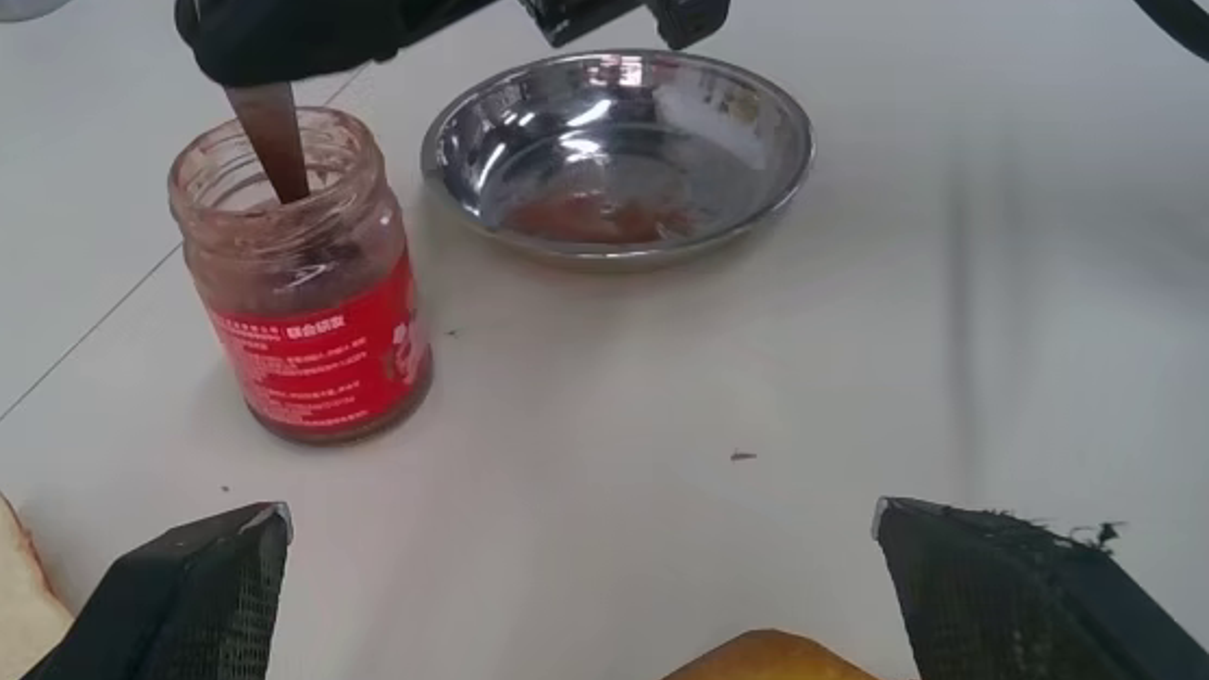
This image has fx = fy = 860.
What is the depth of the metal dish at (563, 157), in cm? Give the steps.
Physical span: about 13.5 cm
Edge pixels: (422, 157), (812, 157)
Span in the image = 812 - 422 = 390 px
Depth = focal length * physical span / span in the image = 860 * 13.5 / 390 = 29.8 cm
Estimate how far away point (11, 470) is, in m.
0.254
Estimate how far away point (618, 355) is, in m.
0.262
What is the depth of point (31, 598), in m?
0.199
